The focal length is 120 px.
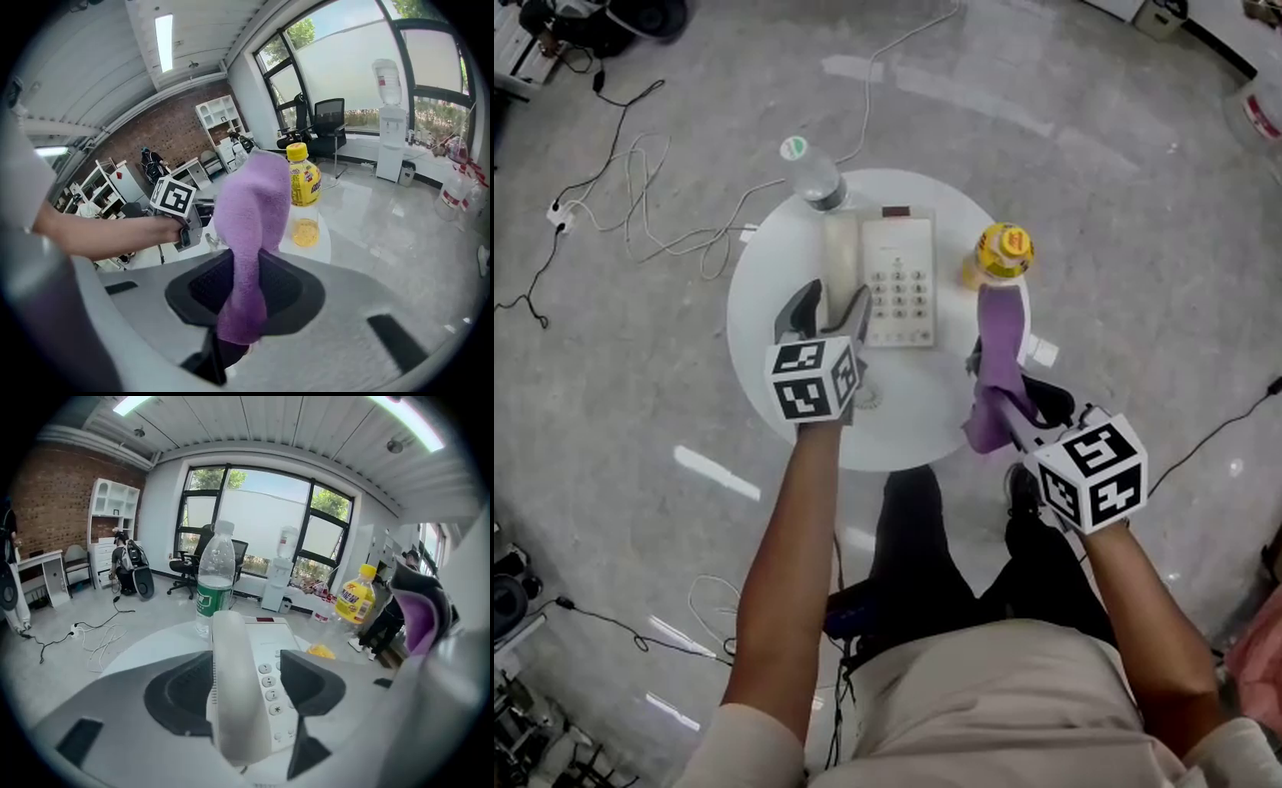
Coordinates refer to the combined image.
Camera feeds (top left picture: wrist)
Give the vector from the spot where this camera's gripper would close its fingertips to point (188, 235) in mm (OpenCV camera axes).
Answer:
(-126, 45, 133)

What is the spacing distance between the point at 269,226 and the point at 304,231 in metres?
0.182

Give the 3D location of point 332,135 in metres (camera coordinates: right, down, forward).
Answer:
(1.232, -0.825, 1.347)

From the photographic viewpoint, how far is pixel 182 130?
8.622 ft

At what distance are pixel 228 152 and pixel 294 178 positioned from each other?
2845 mm

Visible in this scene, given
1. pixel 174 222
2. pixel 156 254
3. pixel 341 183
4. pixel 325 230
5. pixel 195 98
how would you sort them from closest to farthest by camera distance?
pixel 174 222 < pixel 325 230 < pixel 341 183 < pixel 156 254 < pixel 195 98

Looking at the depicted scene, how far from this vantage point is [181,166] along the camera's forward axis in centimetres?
257.3

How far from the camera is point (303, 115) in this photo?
4.825 ft

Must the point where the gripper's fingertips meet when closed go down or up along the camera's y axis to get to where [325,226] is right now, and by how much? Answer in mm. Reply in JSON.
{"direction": "down", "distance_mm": 38}

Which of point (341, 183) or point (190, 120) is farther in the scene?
point (190, 120)

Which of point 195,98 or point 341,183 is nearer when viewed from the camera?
point 341,183

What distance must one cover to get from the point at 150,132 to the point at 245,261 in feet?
12.073

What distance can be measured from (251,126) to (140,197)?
3.508 meters

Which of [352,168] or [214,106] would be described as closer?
[352,168]

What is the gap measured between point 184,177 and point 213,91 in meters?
2.595

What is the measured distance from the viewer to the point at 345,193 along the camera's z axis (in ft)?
3.641

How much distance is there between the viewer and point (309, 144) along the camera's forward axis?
144.7 centimetres

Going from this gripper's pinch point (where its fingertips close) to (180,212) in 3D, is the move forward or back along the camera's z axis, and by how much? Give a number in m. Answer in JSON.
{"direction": "forward", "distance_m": 0.102}

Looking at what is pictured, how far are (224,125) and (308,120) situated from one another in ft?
7.300

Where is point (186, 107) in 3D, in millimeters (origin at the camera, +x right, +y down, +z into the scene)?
(-1604, -2271, 2449)

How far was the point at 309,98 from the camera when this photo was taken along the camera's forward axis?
5.306 ft

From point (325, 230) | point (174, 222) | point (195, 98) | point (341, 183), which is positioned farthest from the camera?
point (195, 98)

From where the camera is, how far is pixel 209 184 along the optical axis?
9.734 feet

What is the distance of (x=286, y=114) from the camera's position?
2371mm

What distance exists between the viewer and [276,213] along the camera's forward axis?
95mm

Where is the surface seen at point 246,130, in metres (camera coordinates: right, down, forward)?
(-0.018, -1.909, 3.280)

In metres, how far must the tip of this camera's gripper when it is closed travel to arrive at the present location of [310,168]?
0.146
